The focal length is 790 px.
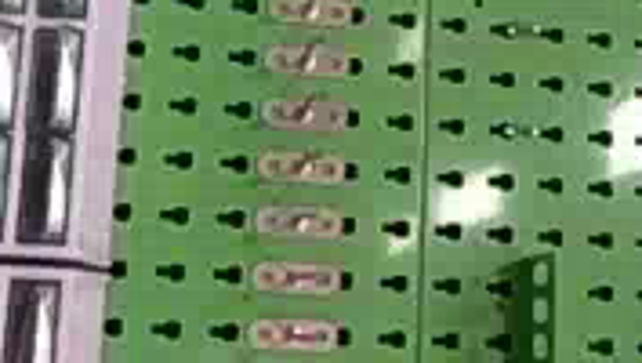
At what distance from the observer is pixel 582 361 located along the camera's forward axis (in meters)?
0.720

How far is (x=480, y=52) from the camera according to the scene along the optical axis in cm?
75.5

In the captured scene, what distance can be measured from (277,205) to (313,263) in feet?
0.202

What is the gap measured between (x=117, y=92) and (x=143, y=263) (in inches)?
5.87

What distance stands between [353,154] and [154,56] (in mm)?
202

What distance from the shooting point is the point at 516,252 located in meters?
0.729

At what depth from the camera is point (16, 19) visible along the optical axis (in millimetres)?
555

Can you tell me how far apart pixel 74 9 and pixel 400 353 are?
397 mm

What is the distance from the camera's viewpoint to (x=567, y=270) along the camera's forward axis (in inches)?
26.33

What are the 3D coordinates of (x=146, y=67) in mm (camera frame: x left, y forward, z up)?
(157, 715, 103)

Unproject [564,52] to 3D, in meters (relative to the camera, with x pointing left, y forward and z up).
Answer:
(-0.238, 0.766, 0.126)

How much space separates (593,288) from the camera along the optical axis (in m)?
0.734

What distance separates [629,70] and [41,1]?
546 mm

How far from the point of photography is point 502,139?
0.744 metres

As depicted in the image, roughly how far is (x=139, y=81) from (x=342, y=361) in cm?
31.0

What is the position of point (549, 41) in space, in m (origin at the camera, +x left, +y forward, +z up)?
(-0.224, 0.766, 0.137)

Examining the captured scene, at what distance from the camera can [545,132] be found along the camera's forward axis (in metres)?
0.769

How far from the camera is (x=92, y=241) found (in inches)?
23.51
